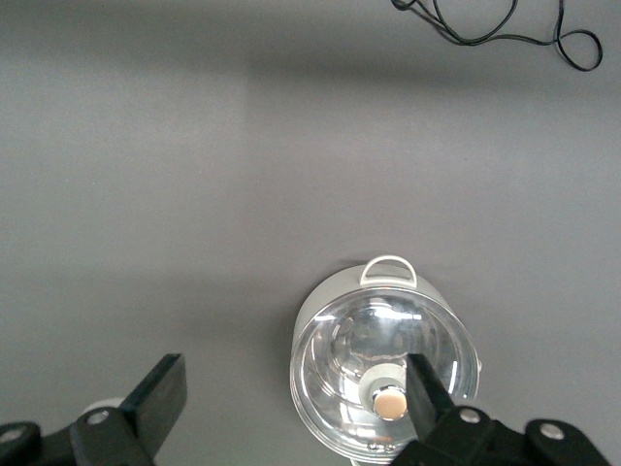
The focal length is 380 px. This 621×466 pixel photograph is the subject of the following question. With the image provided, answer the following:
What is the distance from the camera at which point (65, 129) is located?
57.4cm

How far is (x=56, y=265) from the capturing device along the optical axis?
60.3 centimetres

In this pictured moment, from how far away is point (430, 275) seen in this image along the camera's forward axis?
593 mm

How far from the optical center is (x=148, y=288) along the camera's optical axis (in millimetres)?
605

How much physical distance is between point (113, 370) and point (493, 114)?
734 millimetres

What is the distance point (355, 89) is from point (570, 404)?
619mm

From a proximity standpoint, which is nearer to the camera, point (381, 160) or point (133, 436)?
point (133, 436)

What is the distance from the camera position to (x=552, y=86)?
1.807 ft

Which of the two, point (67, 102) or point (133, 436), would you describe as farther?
point (67, 102)

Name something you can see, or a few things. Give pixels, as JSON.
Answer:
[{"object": "pot", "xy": [385, 364]}]

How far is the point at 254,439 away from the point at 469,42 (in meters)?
0.72

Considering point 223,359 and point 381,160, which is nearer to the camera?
point 381,160

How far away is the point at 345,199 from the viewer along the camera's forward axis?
0.58 metres

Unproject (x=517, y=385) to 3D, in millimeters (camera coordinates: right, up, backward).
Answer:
(338, -250, -615)

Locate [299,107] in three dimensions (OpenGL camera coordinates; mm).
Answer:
(-21, 190, -562)

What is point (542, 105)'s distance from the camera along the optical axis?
554 mm

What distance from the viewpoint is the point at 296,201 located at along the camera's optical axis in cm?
58.1

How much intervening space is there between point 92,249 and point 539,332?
28.79 inches
